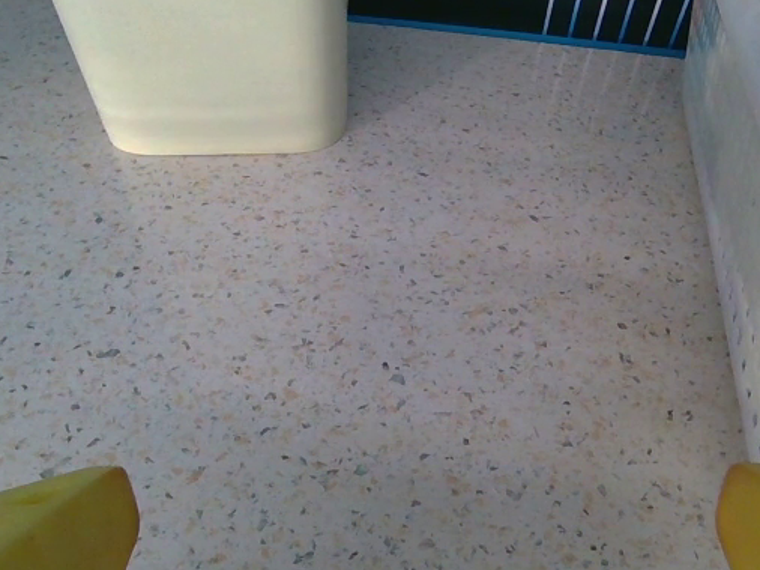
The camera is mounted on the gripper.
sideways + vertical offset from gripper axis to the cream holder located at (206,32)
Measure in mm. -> Move 88 mm to the left and 57 mm up.
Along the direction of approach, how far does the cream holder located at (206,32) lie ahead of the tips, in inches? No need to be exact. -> It's 7 in.
